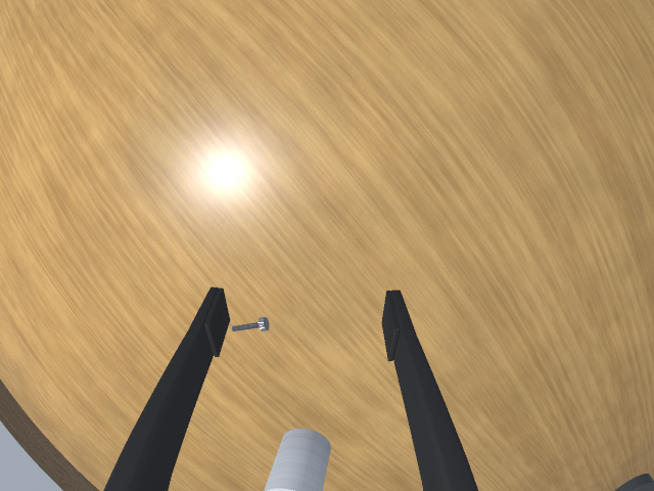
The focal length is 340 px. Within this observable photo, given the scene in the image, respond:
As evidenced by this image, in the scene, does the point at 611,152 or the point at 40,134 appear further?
the point at 40,134

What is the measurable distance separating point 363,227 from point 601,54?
202 millimetres

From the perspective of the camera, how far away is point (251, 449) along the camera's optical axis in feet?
0.88

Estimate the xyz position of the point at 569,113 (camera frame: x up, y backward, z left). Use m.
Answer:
(0.082, -0.161, -0.150)

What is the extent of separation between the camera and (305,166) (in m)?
0.20

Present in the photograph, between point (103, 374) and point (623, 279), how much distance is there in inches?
18.39

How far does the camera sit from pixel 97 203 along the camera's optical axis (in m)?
0.22

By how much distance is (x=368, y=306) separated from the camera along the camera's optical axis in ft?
0.70

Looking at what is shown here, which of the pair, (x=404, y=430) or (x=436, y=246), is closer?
(x=436, y=246)

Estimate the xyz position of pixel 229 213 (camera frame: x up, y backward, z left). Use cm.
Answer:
(2.0, -20.9, 6.2)

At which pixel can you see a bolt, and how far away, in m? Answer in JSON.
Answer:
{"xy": [261, 323], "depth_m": 0.218}

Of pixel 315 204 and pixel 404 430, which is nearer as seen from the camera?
pixel 315 204

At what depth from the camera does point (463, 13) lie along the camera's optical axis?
0.512ft

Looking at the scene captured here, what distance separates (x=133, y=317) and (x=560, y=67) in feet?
1.18

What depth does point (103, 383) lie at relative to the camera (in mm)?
281

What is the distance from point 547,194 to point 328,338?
0.17 metres

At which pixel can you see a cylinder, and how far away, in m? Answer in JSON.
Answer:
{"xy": [299, 462], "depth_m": 0.215}

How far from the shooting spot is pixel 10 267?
0.27 metres

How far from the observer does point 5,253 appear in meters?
0.26
